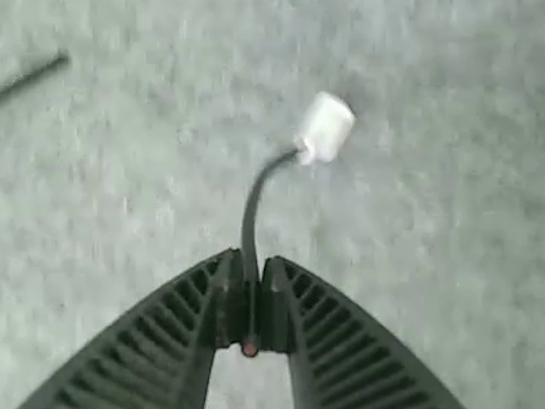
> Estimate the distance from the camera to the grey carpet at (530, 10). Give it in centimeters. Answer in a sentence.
That's 27.3 centimeters.
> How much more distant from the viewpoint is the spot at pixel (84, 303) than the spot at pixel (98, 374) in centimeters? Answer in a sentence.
The spot at pixel (84, 303) sits 18.9 centimeters further back.
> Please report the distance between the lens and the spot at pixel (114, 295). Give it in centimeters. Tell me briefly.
Roughly 28.3 centimeters from the viewpoint.
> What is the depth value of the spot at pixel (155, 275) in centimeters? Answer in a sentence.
The camera is 28.3 centimeters from the spot at pixel (155, 275).
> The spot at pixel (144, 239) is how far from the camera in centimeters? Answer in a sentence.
The camera is 28.2 centimeters from the spot at pixel (144, 239).
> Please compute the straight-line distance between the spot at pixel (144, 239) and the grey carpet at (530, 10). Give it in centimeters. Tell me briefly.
Looks like 20.3 centimeters.
